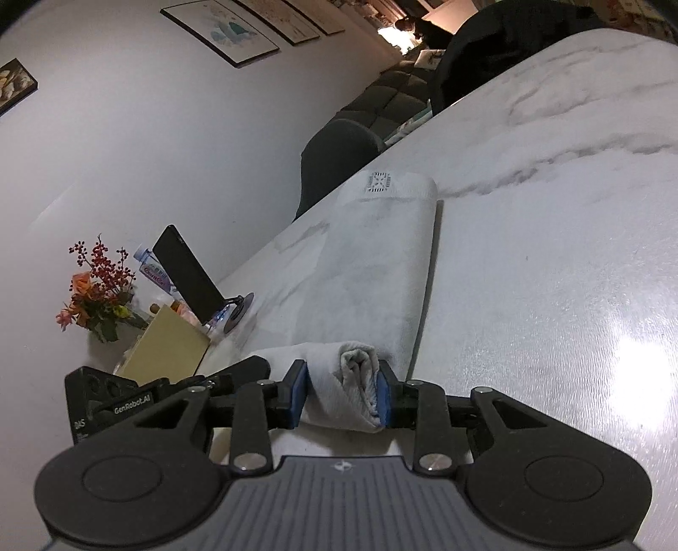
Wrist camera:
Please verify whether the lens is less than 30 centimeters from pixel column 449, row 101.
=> no
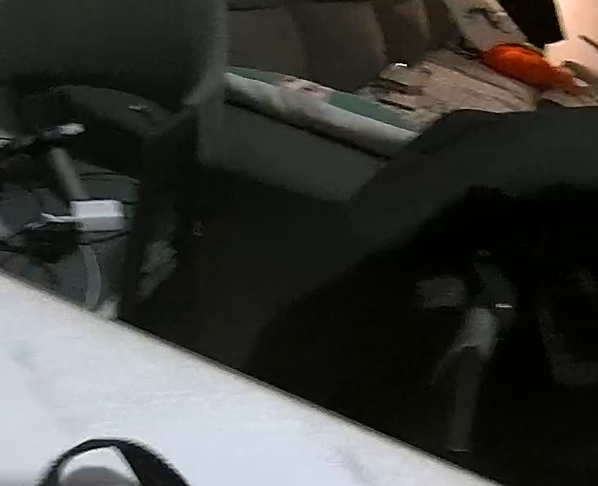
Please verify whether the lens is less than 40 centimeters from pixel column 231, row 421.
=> yes
